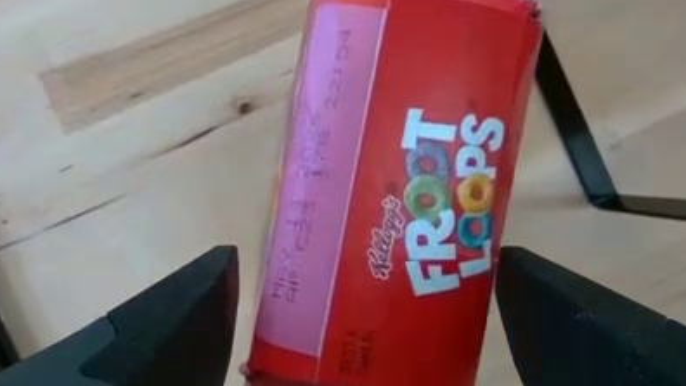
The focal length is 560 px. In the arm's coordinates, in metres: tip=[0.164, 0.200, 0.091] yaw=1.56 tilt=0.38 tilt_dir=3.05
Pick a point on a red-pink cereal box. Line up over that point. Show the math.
Red-pink cereal box: at (385, 270)
Spot straight below the gripper: (375, 273)
Offset right in the picture ~ -0.001 m
Offset up in the picture ~ 0.004 m
Picture right, in the arm's axes = (cos(yaw), sin(yaw)) = (cos(1.56), sin(1.56)) = (0.011, 1.000)
Picture up, in the arm's axes = (-sin(yaw), cos(yaw)) = (-1.000, 0.011)
Move = offset right * picture right + offset up * picture up = -0.001 * (0.011, 1.000) + 0.004 * (-1.000, 0.011) = (-0.004, -0.001) m
Goal = tip + move = (0.164, 0.200) + (-0.004, -0.001) = (0.160, 0.199) m
Distance to move = sqrt((-0.004)**2 + (-0.001)**2) = 0.004 m
Lined up before moving (within 0.02 m)? 0.004 < 0.02, so yes
